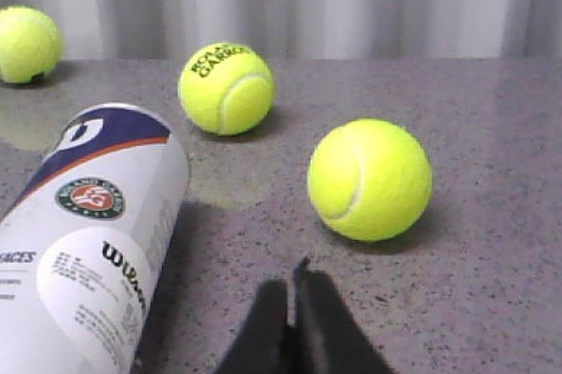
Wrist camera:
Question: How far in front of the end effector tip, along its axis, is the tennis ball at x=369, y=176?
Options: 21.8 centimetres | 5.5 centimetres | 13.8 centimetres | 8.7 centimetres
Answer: 21.8 centimetres

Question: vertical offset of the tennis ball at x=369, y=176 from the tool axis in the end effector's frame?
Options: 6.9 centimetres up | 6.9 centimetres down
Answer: 6.9 centimetres down

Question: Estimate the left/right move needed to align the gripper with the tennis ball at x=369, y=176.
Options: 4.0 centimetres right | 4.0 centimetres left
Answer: 4.0 centimetres right

